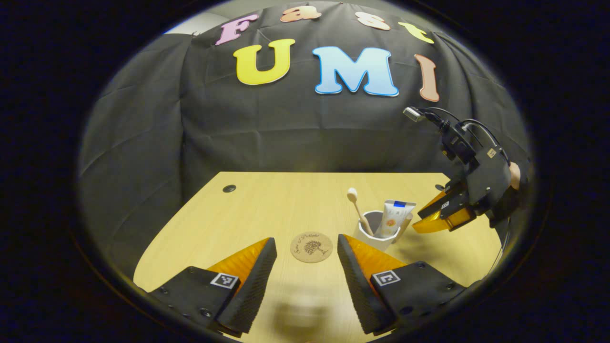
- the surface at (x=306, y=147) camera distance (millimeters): 708
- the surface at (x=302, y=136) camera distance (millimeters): 686
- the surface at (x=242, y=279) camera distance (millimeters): 68
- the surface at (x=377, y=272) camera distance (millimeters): 72
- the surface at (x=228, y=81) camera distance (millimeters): 577
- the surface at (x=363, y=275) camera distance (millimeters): 72
